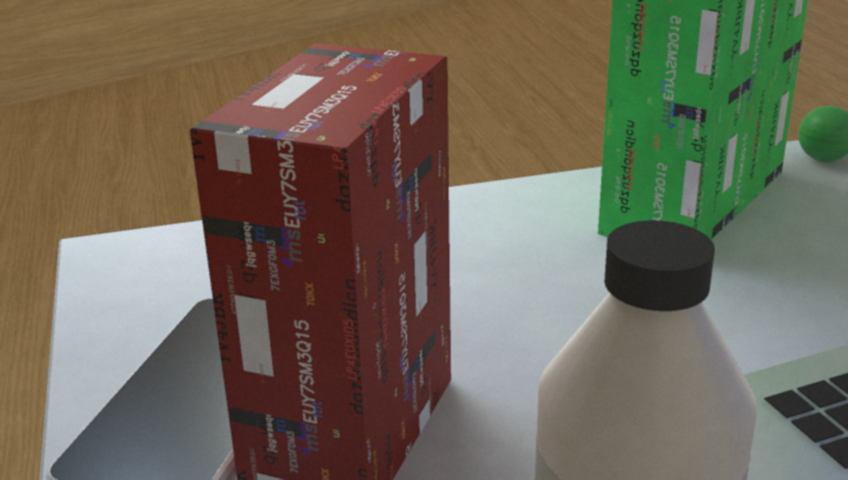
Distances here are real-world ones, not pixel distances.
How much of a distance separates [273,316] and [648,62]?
29.4cm

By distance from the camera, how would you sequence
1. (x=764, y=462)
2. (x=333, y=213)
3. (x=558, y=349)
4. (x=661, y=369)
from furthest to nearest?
(x=558, y=349) > (x=764, y=462) > (x=333, y=213) > (x=661, y=369)

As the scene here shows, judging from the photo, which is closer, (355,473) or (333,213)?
(333,213)

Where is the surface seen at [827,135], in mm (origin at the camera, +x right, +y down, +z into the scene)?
(281, -73, 735)

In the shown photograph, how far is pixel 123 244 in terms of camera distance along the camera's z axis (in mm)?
671

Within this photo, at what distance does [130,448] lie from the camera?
18.89 inches

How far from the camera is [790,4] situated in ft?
2.158

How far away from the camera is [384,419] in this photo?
445 mm

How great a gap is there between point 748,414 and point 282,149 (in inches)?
7.10

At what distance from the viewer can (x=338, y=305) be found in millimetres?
399

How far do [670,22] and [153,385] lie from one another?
1.103ft

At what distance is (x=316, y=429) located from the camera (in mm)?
433

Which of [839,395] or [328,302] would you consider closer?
[328,302]

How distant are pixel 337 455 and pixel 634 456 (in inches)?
6.75

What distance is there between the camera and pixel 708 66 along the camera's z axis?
1.896 feet

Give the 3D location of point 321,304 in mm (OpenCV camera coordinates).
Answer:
(-39, 25, 402)

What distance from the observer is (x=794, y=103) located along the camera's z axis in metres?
2.789

